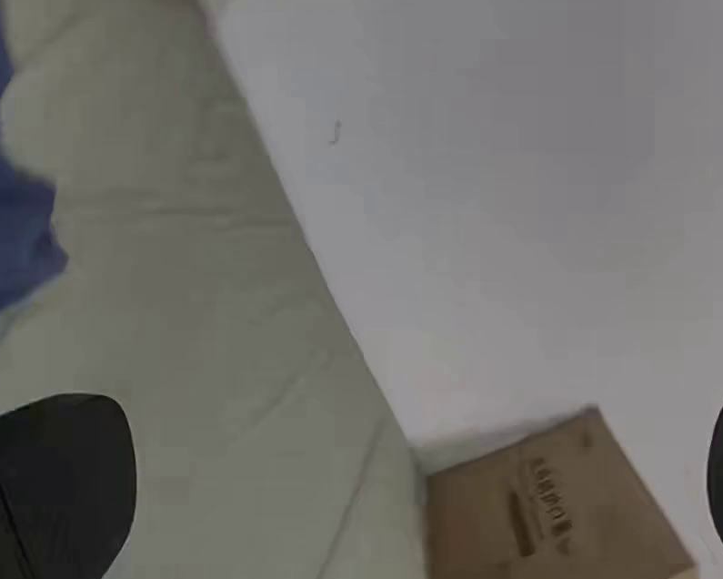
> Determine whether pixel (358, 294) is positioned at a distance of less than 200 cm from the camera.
Yep.
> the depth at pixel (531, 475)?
117.8 cm.
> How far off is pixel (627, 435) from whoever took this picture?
133.8 cm.
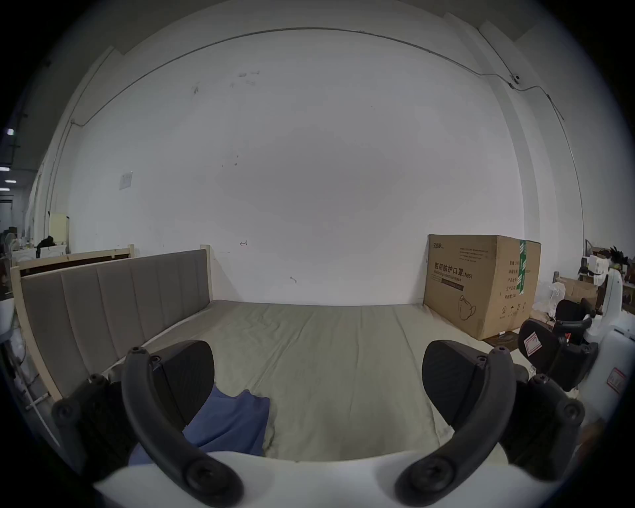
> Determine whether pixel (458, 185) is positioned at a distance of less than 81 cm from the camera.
Nope.
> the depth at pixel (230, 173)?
110.5 cm.
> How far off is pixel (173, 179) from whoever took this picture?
109.2 cm.
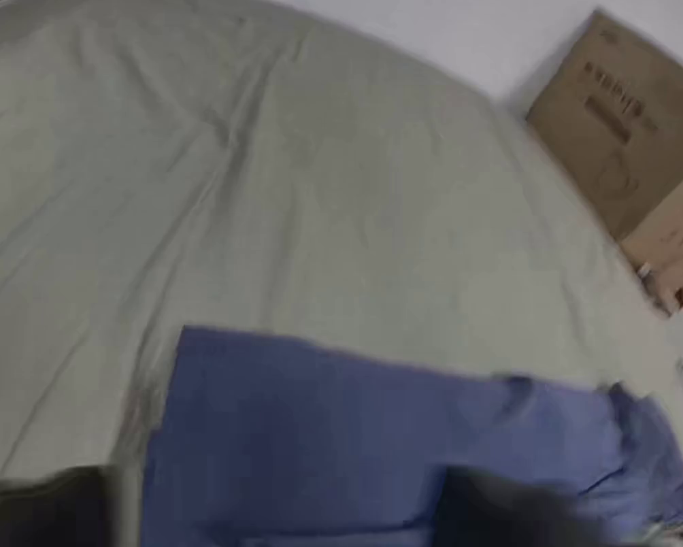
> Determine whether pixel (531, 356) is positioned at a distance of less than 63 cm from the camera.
Yep.
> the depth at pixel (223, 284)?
25.2 cm.
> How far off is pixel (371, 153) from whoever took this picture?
46.2 cm.
